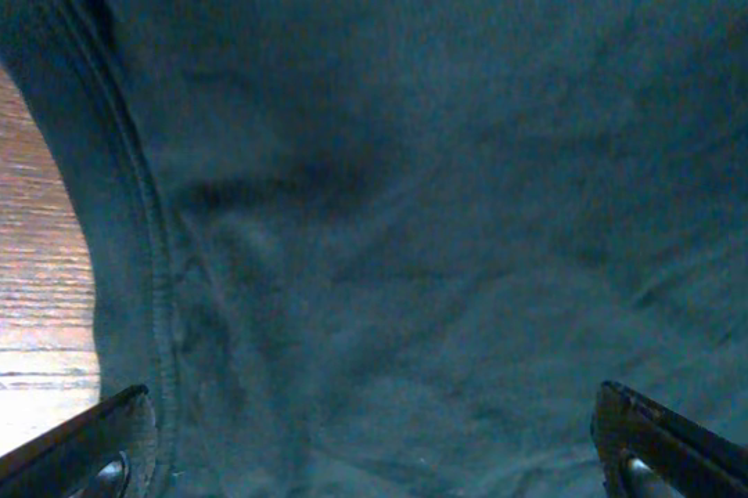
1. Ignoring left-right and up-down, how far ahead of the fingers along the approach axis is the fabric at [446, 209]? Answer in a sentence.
In the gripper's forward direction, the gap from the tips to the fabric at [446, 209] measures 7.0 centimetres.
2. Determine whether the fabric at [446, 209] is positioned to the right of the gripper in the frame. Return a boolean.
true
